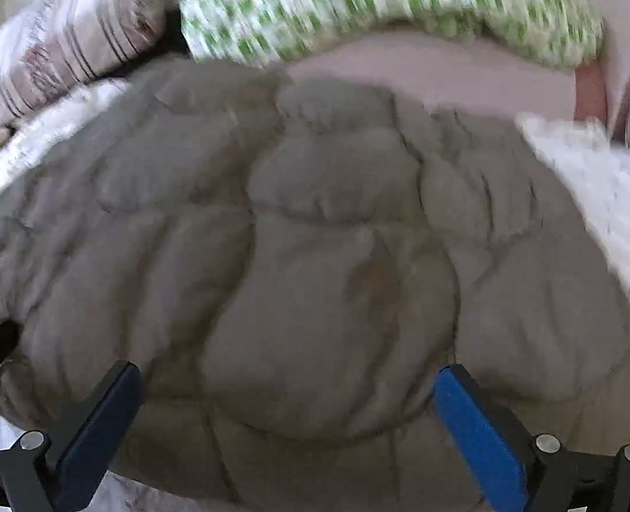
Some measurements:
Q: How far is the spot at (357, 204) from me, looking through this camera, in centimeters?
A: 16.6 cm
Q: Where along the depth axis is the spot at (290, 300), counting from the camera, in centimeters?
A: 13.6 cm
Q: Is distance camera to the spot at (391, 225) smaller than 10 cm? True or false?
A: false
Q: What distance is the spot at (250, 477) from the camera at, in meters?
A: 0.114 m
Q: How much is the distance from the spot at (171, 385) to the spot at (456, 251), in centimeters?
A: 13.6 cm
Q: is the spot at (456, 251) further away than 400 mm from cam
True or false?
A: false
